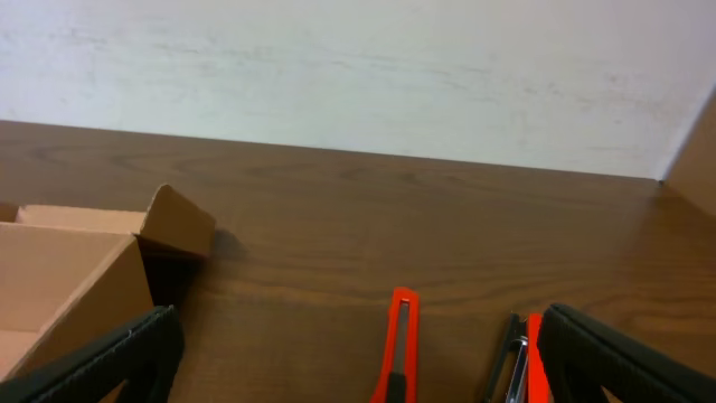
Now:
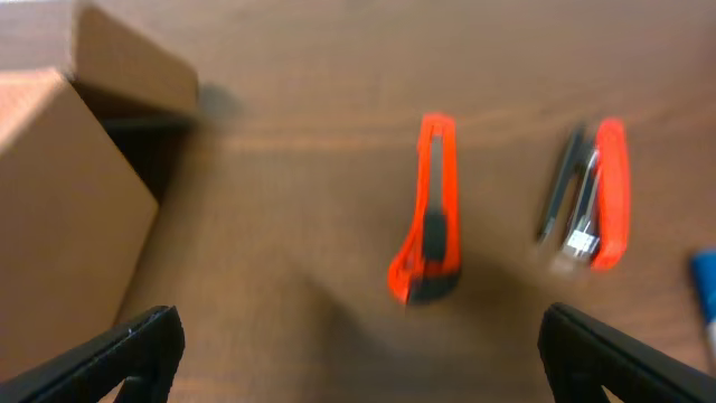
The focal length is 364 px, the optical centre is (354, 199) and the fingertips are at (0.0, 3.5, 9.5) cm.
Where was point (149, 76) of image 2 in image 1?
[185, 229]
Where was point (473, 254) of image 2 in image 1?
out of view
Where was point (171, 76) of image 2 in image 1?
[200, 229]
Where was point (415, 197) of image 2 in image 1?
[382, 359]
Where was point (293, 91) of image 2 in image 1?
[291, 245]
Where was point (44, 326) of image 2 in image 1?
out of view
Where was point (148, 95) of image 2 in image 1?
[181, 243]
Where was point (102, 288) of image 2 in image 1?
out of view
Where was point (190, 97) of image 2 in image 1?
[208, 243]
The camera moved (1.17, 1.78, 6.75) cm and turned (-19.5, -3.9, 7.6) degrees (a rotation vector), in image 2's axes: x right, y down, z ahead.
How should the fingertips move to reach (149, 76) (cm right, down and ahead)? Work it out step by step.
Same point in image 1: (185, 229)
Lens distortion: small
Corrected for the turn = (185, 229) rotated by (19.5, 3.9, -7.6) degrees = (208, 125)
Shift in x = 208 - 149 = 59 px
Pixels from centre = 208 - 354 = -146 px
Depth = (focal length * move right - pixels from centre * move ahead) / shift = (364 * 1.17 - (-146) * 6.75) / 59 = (425.88 - (-985.5)) / 59 = 1411.38 / 59 = 23.9 cm
Right of the camera ~ -13.6 cm
Down from the camera ~ -8.2 cm
From the fingertips = (right, down, depth) - fingertips = (-13.6, -8.2, 23.9) - (0.0, 3.5, 9.5) = (-13.6, -11.7, 14.4) cm
If I closed now, would that point be between the fingertips? no
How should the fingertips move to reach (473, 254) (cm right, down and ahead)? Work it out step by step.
Same point in image 1: out of view, so can't triangulate
Depth ~ 20.8 cm
Right of the camera = (x - centre x) * depth / focal length = (473 - 354) * 20.8 / 364 = 6.8 cm
Down from the camera = (y - centre y) * depth / focal length = (254 - 199) * 20.8 / 364 = 3.1 cm
From the fingertips = (right, down, depth) - fingertips = (6.8, 3.1, 20.8) - (0.0, 3.5, 9.5) = (6.8, -0.4, 11.3) cm
If I closed now, would that point be between the fingertips? no
